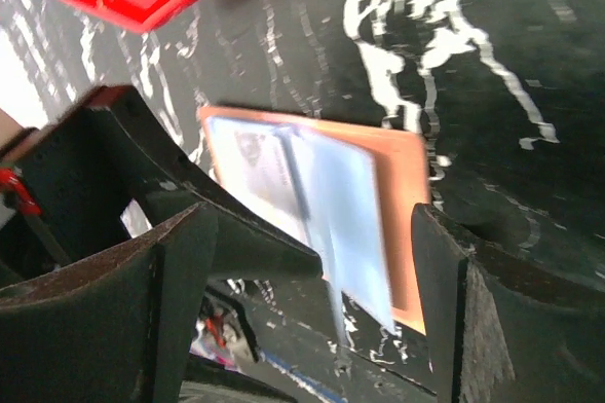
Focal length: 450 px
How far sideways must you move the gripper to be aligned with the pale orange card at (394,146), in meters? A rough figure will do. 0.03 meters to the right
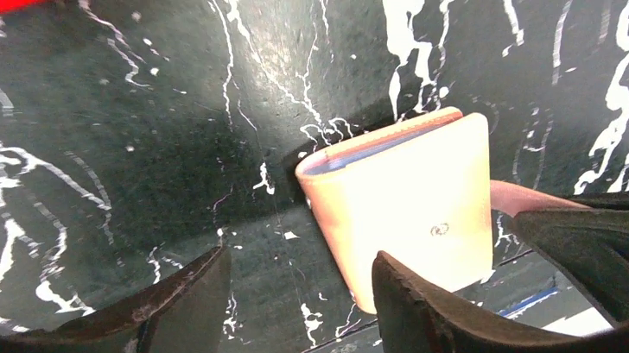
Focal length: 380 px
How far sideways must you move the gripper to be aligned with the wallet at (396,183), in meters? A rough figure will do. 0.04 meters to the right
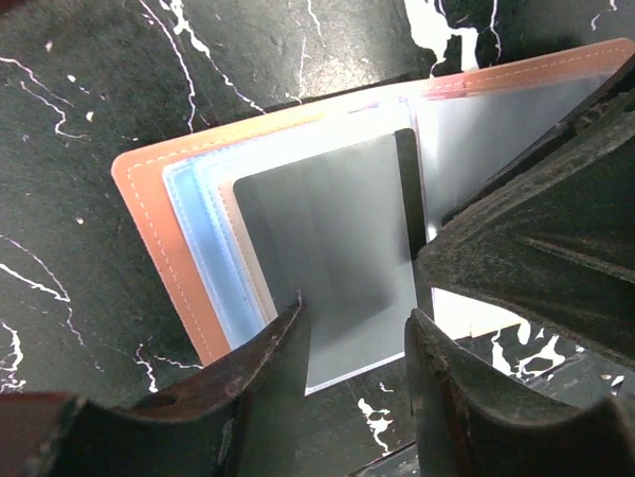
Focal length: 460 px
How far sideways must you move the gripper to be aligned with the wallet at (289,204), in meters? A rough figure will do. 0.02 meters to the left
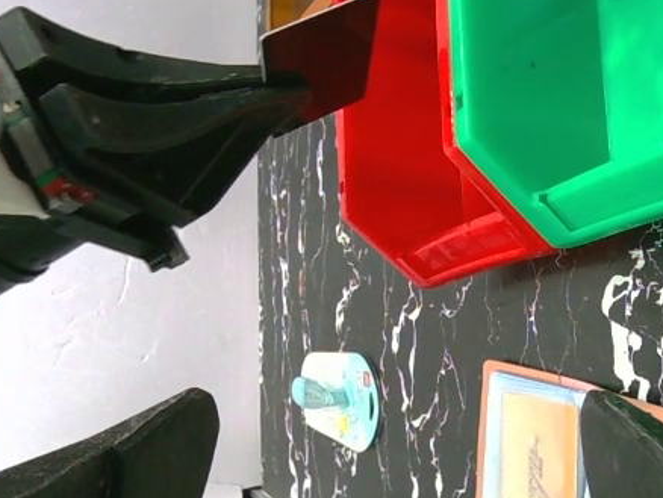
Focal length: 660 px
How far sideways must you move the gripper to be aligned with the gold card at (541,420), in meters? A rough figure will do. 0.07 meters to the right
